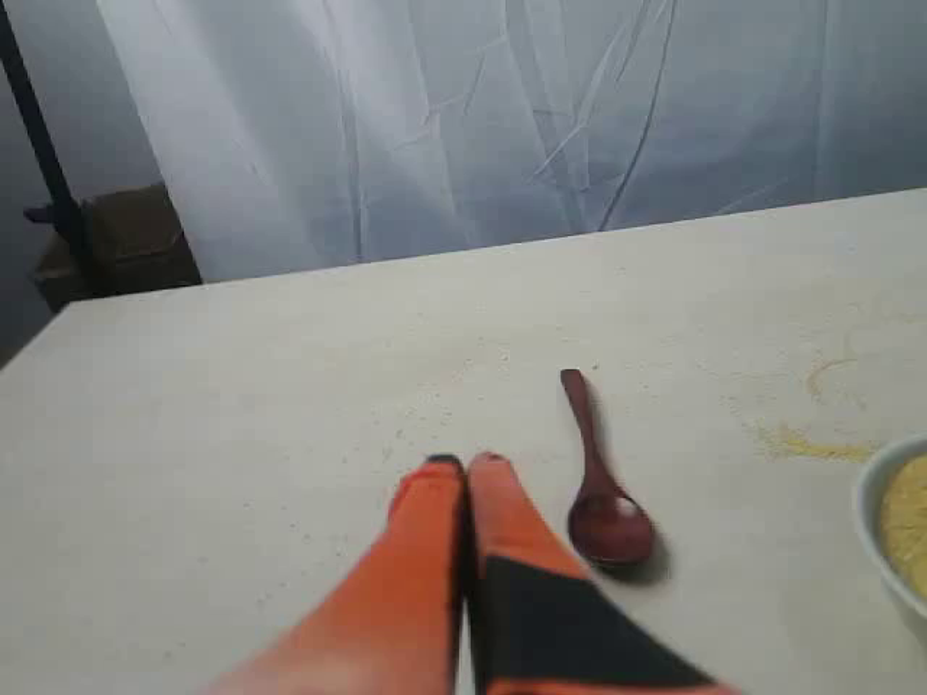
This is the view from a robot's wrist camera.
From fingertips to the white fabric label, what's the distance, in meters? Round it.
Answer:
Not in the image
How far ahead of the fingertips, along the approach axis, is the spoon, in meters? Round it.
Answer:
0.23 metres
